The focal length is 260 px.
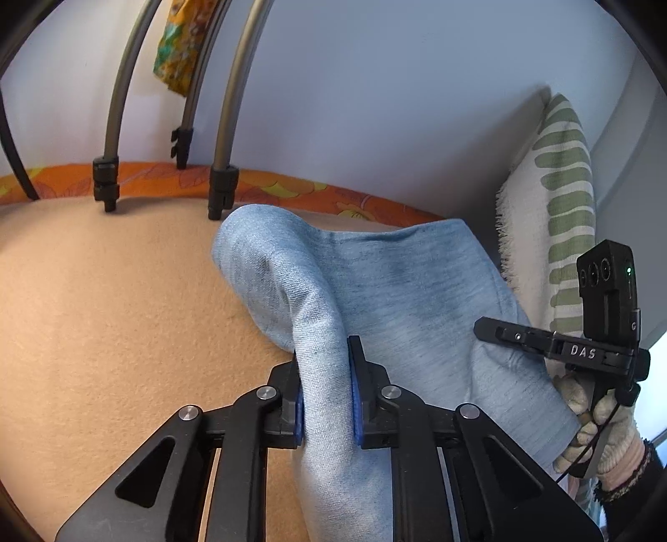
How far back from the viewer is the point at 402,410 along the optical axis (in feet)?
0.225

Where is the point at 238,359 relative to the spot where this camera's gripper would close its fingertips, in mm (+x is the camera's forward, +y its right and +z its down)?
(2, -51, 11)

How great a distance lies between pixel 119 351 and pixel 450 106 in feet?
1.370

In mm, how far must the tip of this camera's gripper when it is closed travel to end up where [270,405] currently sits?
61

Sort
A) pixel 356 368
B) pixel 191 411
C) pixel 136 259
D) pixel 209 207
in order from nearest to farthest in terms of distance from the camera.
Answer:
pixel 191 411 < pixel 356 368 < pixel 136 259 < pixel 209 207

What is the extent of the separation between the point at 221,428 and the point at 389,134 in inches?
13.04

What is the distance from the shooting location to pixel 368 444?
64 mm

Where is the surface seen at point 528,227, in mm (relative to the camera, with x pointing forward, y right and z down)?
(328, 336, -85)

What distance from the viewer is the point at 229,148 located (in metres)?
0.163

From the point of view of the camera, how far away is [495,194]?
42.2cm

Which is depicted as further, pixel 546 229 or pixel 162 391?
pixel 546 229

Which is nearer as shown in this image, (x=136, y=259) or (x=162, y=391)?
(x=162, y=391)

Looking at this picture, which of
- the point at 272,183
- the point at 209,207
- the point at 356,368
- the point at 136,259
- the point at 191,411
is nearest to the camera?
the point at 191,411

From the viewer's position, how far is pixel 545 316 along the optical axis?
319 millimetres

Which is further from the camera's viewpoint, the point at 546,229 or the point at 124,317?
the point at 546,229

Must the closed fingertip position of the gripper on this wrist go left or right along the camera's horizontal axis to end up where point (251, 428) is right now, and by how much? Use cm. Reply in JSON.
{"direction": "left", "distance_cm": 2.1}

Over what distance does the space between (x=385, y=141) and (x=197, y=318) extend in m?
0.289

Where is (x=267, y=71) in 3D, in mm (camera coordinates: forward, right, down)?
(183, -61, -199)

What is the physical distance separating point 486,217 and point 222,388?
556 mm

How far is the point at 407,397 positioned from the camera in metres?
0.074

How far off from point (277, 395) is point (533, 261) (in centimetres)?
44.2

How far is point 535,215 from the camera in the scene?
31.5 centimetres

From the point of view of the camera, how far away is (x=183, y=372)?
113 millimetres

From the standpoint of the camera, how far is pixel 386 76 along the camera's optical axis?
214mm

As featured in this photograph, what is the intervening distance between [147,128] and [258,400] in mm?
276

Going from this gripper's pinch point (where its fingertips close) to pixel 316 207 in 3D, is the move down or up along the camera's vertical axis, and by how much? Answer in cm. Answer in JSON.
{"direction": "up", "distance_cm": 11.4}

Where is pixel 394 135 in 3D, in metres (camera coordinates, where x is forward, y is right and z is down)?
(0.281, 0.082, -0.181)
